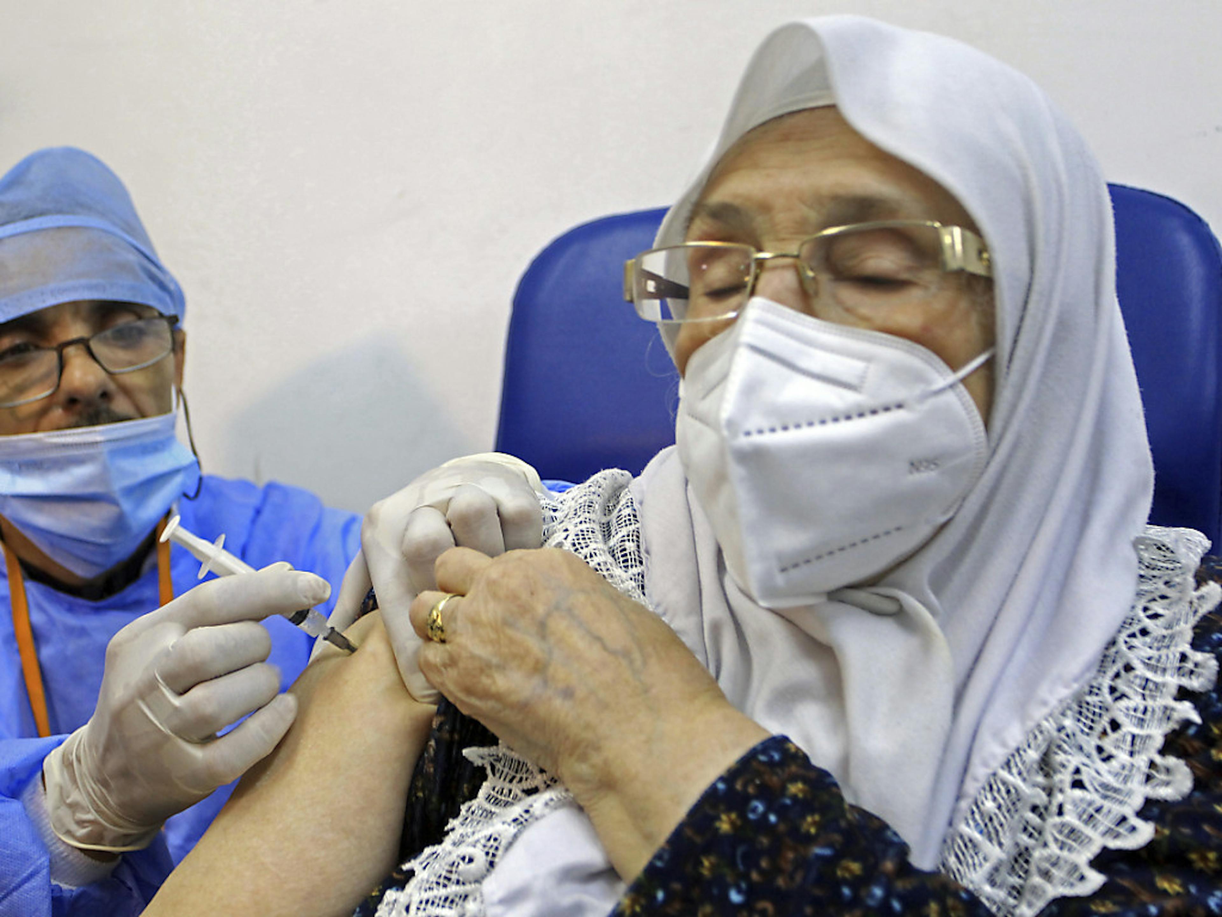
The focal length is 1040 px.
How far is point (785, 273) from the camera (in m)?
0.367
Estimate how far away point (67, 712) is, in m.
0.600
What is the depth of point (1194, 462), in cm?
50.1
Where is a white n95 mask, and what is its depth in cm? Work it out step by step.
Position in the image: (823, 449)
Opposite edges: (676, 437), (984, 464)
Size in the image = √((984 − 676)² + (464 − 437)²) = 309 px
Real size ≈ 10.3 cm
Depth = focal length × real size / size in the image = 1040 × 10.3 / 309 = 34.7 cm
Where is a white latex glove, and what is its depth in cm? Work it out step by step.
Position in the image: (177, 710)
Opposite edges: (67, 842), (295, 571)
Size in the image = √((295 − 67)² + (842 − 571)²) = 354 px
Real size ≈ 15.0 cm
Depth = focal length × real size / size in the image = 1040 × 15.0 / 354 = 44.1 cm
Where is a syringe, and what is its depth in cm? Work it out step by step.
Position in the image: (240, 565)
Opposite edges: (166, 523), (354, 650)
Size in the image = √((354 − 166)² + (650 − 523)²) = 227 px
Real size ≈ 10.1 cm
Depth = focal length × real size / size in the image = 1040 × 10.1 / 227 = 46.3 cm
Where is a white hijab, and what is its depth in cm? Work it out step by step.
Position in the image: (1027, 499)
Opposite edges: (916, 860), (978, 53)
Size in the image = √((978 − 916)² + (860 − 53)²) = 809 px
Real size ≈ 29.2 cm
Depth = focal length × real size / size in the image = 1040 × 29.2 / 809 = 37.5 cm
